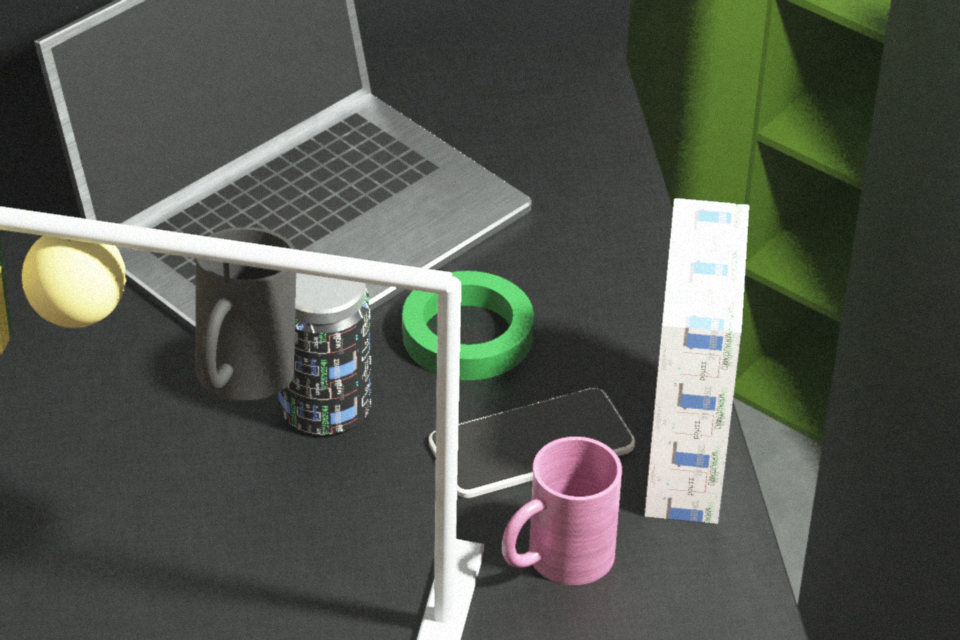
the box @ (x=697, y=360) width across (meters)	0.06
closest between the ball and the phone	ball
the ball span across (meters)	0.07
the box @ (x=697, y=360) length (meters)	0.25
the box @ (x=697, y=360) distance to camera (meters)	1.90
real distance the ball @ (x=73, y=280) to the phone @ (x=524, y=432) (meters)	0.48
